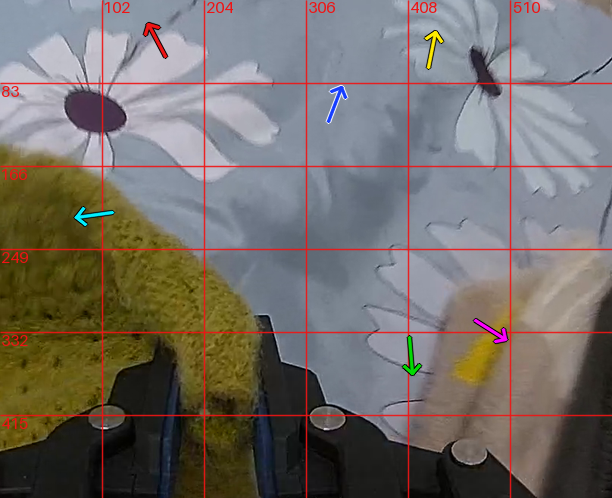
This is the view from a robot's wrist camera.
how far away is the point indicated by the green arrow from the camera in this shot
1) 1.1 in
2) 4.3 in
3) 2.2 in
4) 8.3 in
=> 4
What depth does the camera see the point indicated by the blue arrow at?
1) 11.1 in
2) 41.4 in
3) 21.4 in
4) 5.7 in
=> 1
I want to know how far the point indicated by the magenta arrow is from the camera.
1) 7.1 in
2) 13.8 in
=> 1
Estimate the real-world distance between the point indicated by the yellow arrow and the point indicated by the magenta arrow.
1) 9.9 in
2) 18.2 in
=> 1
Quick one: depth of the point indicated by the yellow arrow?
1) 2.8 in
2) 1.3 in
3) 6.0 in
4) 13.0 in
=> 4
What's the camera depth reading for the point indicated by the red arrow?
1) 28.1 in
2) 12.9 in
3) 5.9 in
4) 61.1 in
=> 2
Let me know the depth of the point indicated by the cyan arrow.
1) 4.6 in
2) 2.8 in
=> 1
